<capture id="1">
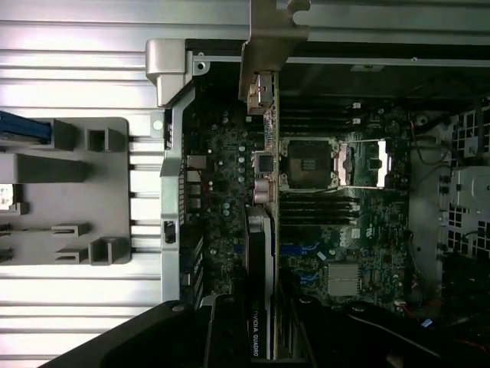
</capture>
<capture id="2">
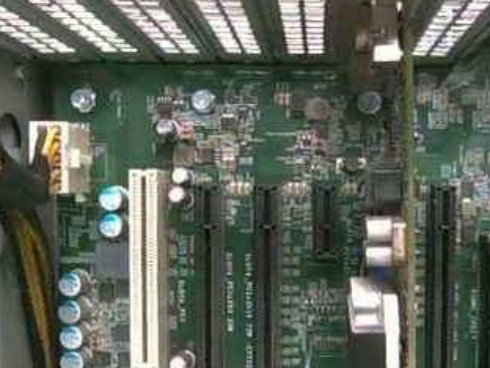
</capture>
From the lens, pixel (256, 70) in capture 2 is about 227 millimeters away.
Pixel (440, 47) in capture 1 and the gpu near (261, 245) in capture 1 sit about 260 millimeters from each other.
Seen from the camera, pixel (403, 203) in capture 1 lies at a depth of 423 millimeters.
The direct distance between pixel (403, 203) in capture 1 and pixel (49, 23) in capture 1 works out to 565 millimeters.
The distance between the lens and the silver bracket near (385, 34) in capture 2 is 168 millimeters.
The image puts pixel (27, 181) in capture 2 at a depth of 175 millimeters.
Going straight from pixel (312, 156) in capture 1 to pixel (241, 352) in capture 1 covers 364 millimeters.
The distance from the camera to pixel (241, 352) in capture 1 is 75 millimeters.
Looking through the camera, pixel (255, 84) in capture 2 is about 227 millimeters away.
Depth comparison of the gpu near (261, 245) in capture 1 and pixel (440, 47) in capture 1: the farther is pixel (440, 47) in capture 1.
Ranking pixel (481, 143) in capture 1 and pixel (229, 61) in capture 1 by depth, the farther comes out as pixel (481, 143) in capture 1.
